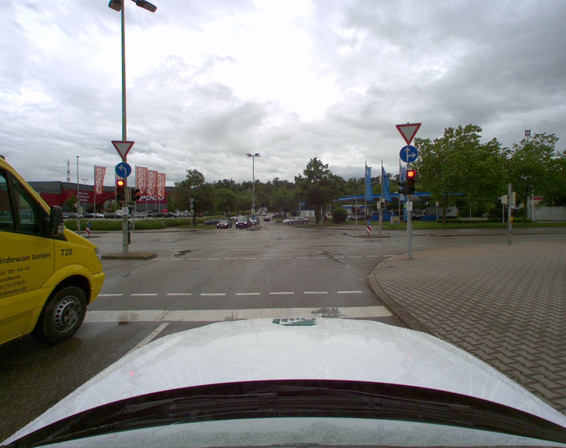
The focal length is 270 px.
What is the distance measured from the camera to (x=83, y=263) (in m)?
3.80

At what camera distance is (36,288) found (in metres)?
3.06

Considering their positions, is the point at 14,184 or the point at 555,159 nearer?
the point at 14,184

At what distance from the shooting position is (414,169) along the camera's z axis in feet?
112

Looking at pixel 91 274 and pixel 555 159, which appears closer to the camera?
pixel 91 274

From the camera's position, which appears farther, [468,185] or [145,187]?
[145,187]

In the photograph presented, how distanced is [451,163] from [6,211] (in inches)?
1508

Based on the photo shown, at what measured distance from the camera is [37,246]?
310 cm

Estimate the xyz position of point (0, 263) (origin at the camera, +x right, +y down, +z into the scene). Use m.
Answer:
(-2.70, 0.37, 2.67)

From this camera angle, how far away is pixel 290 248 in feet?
45.7

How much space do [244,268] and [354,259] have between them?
4.01 metres

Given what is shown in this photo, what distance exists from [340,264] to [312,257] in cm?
183

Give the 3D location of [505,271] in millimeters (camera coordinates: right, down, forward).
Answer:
(5495, 1144, 6530)

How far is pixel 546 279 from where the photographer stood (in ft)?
18.1

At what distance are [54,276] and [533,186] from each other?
5250 centimetres

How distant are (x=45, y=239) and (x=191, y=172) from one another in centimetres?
4469

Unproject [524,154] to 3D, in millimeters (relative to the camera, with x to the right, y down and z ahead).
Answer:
(32556, -9181, 35045)

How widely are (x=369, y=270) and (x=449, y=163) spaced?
30559 millimetres

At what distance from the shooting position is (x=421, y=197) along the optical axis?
5537 cm

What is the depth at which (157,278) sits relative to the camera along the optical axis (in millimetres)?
7003

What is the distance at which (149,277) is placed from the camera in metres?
7.11

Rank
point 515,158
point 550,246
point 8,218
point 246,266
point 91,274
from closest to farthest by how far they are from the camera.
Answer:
point 8,218, point 91,274, point 246,266, point 550,246, point 515,158

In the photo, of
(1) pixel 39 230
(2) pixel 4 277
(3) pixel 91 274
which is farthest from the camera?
(3) pixel 91 274
